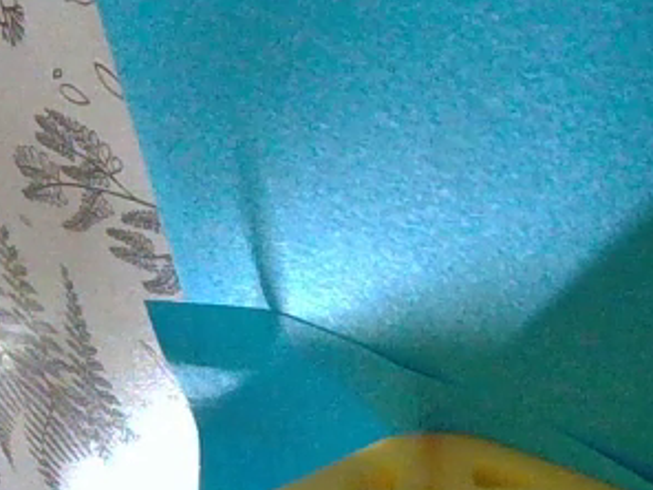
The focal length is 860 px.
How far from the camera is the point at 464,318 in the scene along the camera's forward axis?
8.0cm

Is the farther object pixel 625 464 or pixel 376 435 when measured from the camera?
pixel 376 435

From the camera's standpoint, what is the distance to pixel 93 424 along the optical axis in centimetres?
17.3

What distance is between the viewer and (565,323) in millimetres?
72

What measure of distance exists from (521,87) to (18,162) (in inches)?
3.75

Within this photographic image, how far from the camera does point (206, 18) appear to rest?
84 mm

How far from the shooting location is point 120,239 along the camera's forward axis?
124 mm

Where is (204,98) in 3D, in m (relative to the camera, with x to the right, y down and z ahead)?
(-0.013, -0.015, 0.091)

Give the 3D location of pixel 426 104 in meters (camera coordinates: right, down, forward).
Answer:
(0.008, -0.011, 0.070)

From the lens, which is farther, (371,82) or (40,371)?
(40,371)

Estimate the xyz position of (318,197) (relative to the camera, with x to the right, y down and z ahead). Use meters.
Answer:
(-0.001, -0.005, 0.086)

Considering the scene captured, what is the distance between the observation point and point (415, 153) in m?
0.07

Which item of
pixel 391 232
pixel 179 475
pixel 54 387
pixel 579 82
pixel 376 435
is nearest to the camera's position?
pixel 579 82

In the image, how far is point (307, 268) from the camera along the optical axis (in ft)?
0.31

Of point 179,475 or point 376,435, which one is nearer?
point 376,435

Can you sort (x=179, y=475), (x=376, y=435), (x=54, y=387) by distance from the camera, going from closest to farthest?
(x=376, y=435) < (x=179, y=475) < (x=54, y=387)

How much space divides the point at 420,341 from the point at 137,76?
0.142 feet

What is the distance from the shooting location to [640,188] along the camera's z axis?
6.0 centimetres

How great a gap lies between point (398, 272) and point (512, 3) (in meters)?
0.03

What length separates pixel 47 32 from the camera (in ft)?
0.36

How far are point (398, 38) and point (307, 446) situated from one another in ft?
0.20

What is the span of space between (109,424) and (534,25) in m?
0.13

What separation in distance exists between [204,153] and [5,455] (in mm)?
165
